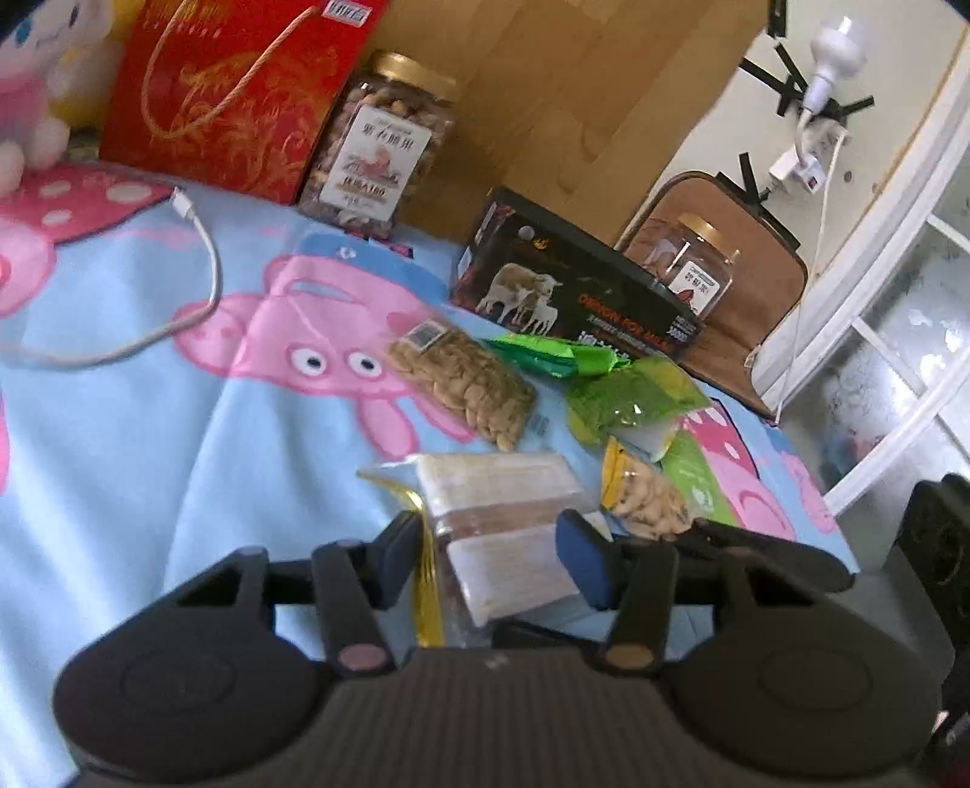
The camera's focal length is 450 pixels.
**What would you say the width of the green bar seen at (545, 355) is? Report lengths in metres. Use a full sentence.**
The real width of the green bar seen at (545, 355) is roughly 0.025 metres.

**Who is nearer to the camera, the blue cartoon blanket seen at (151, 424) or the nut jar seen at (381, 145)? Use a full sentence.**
Of the blue cartoon blanket seen at (151, 424) and the nut jar seen at (381, 145), nearest the camera position is the blue cartoon blanket.

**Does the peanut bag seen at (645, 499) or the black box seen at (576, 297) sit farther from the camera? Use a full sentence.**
Seen from the camera, of the peanut bag seen at (645, 499) and the black box seen at (576, 297) the further one is the black box.

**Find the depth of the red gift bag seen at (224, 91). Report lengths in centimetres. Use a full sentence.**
The range from the camera to the red gift bag seen at (224, 91) is 22.9 centimetres.

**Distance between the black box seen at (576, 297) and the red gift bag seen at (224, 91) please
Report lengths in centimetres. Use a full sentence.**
In the real scene, the black box seen at (576, 297) and the red gift bag seen at (224, 91) are separated by 32.8 centimetres, point to point.

